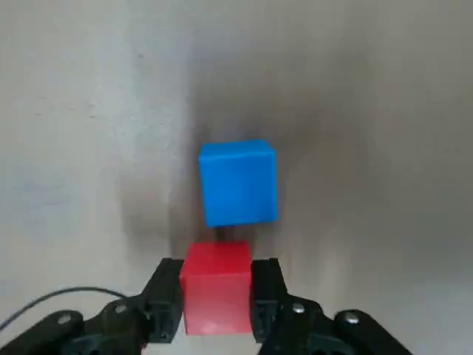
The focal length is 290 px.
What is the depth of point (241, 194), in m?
0.135
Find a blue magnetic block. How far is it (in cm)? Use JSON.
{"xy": [238, 183], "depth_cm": 13.4}
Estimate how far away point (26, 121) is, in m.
0.148
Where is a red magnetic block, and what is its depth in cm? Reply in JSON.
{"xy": [216, 288], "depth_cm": 12.6}
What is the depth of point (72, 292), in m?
0.177
